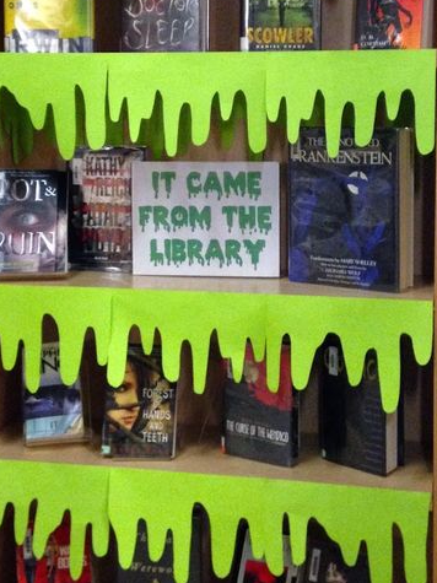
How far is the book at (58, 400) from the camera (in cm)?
160.6
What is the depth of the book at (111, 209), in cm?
164.3
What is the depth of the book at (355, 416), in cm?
149.7
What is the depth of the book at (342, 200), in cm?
150.5
